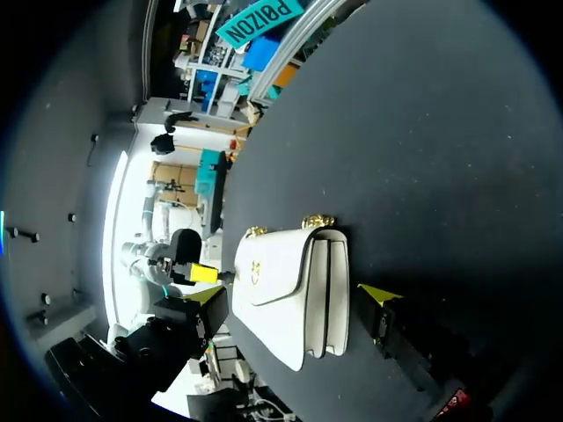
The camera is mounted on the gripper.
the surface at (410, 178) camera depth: 12.0 cm
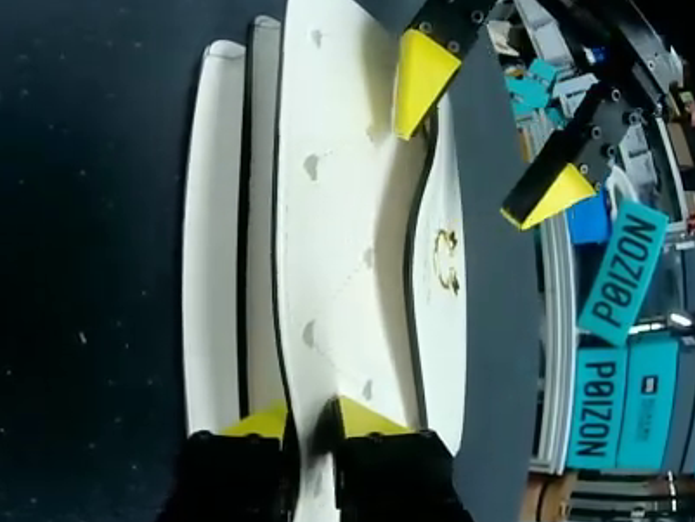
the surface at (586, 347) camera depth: 80.0 cm
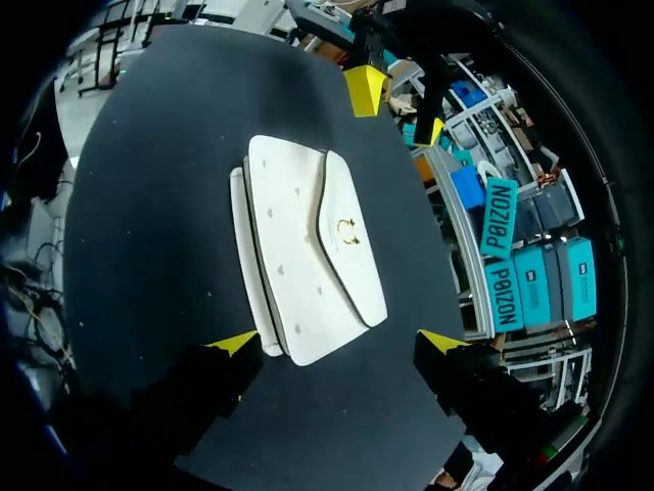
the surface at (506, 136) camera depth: 167.4 cm
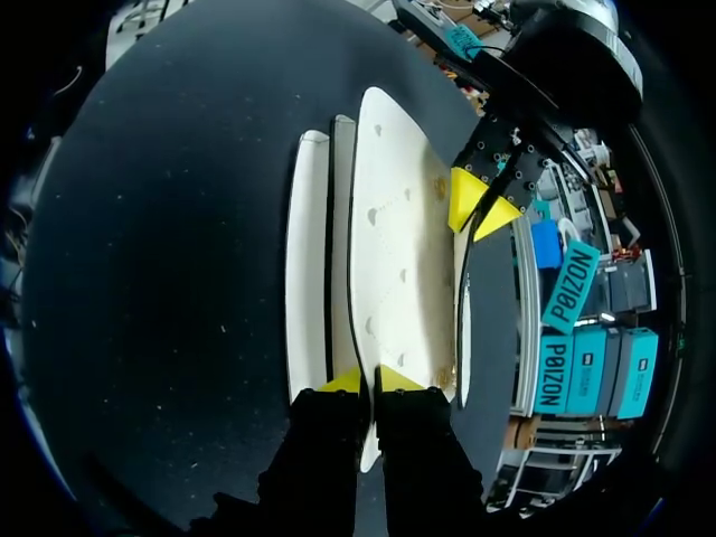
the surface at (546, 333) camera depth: 74.1 cm
